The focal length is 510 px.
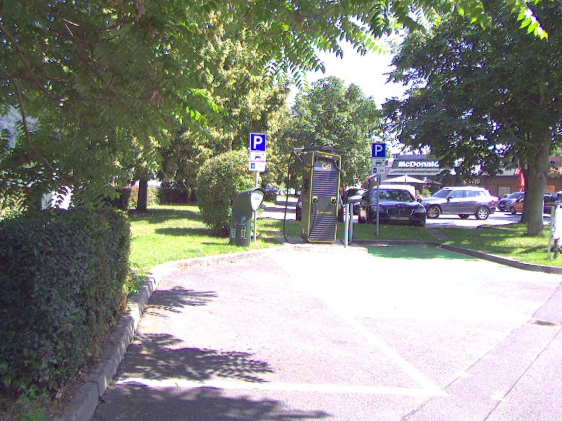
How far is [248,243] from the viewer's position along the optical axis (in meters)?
11.9

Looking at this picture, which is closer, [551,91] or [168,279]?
[168,279]

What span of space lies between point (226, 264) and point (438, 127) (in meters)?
9.28

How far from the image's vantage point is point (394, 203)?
1774 cm

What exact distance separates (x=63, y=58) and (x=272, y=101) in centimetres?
1209

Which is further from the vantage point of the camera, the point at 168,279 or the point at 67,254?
the point at 168,279

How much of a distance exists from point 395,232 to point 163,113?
11.8 meters

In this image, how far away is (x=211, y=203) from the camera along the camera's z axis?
12.9 m

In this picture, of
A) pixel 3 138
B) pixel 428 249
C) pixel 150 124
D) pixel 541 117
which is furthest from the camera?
pixel 541 117

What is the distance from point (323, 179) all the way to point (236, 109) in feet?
15.5

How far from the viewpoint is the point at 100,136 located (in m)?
6.20

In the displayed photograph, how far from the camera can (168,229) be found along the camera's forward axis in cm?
1322

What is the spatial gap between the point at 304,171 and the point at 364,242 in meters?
2.83

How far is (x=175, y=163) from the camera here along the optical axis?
16246mm

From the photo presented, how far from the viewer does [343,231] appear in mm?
15165

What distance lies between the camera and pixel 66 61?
197 inches

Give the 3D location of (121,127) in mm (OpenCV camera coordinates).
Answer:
(-1998, -999, 6155)

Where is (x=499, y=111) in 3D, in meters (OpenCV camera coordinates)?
(5.90, -2.65, 15.15)

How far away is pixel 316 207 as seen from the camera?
43.0ft

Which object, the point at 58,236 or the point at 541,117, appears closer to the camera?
the point at 58,236

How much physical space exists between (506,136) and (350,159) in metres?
20.9

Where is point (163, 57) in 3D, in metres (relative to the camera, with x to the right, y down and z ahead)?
(-0.88, -1.11, 3.72)

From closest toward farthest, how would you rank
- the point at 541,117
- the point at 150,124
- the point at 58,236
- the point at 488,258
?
the point at 58,236, the point at 150,124, the point at 488,258, the point at 541,117
